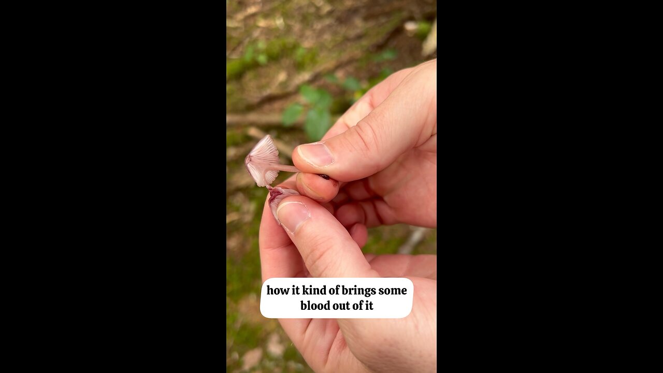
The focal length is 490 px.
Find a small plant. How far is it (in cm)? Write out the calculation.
Position in the image: (313, 112)
Endpoints: (310, 139), (312, 87)
Size in pixels = √((312 - 310)² + (139 - 87)²) = 52 px
Physical size ≈ 6.0 cm
Depth = focal length × physical size / size in pixels = 490 × 6.0 / 52 = 56.5 cm
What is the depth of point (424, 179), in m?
0.48
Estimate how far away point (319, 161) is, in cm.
36.9
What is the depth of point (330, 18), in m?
0.64
